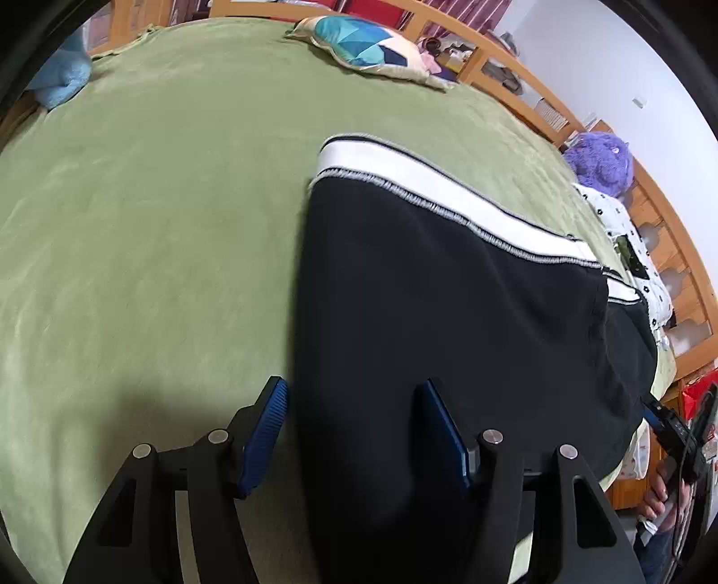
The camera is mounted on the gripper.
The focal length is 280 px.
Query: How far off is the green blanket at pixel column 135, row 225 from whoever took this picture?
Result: 12.1 cm
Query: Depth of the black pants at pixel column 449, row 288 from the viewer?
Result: 14.8 cm
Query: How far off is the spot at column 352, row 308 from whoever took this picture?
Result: 12.2 cm
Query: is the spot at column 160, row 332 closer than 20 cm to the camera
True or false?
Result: true
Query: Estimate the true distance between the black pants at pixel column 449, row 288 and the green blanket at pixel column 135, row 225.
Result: 19.0 cm
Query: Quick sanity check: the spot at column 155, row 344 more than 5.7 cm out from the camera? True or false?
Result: true
